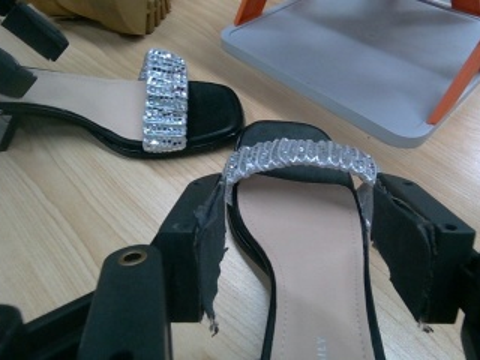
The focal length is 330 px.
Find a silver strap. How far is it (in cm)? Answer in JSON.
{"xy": [164, 71], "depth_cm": 24.7}
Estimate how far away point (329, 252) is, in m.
0.181
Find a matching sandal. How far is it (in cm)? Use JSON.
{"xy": [162, 116], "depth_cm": 23.2}
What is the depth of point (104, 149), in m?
0.257
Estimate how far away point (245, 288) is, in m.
0.189
